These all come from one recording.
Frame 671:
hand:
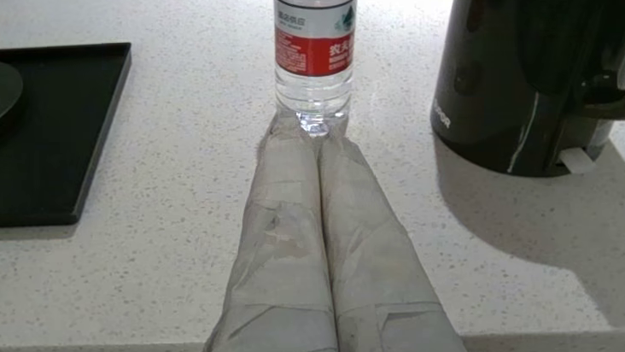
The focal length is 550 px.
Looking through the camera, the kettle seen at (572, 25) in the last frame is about thirty-four centimetres away.
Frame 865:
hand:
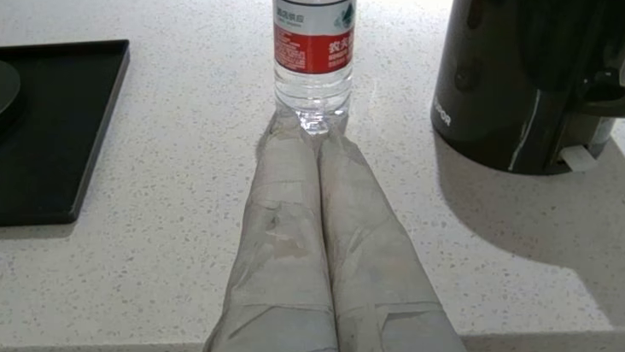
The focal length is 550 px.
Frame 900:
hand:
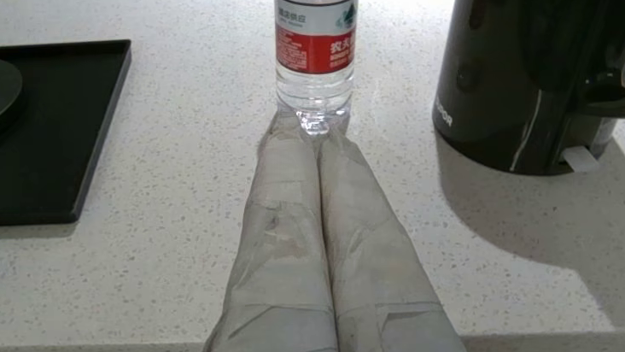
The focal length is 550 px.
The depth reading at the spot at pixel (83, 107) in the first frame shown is forty-eight centimetres.
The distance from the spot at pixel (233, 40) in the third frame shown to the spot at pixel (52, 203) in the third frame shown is twenty-six centimetres.
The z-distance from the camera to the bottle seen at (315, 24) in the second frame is thirty-nine centimetres.
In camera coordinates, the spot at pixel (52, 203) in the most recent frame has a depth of thirty-nine centimetres.
